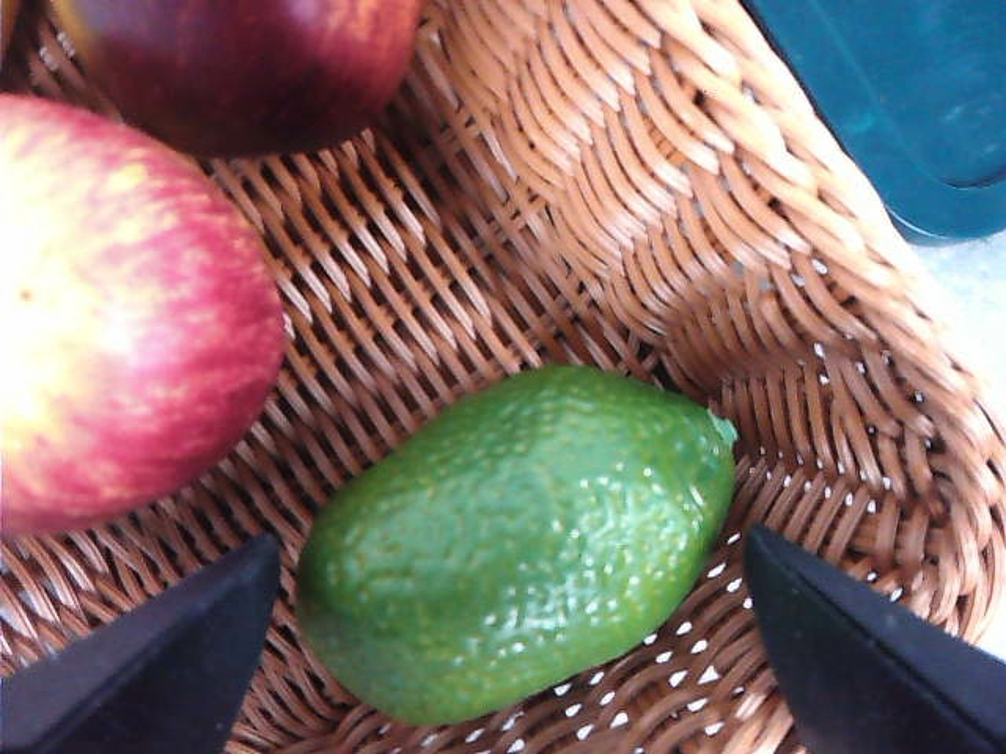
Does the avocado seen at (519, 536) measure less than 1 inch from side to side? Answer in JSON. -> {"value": false}
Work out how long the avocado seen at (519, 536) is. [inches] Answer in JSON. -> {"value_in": 3.4}
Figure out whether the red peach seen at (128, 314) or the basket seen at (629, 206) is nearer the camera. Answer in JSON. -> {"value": "red peach"}
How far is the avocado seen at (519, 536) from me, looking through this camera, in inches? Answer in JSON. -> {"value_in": 4.5}
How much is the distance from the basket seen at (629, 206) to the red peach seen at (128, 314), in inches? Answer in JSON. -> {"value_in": 3.5}
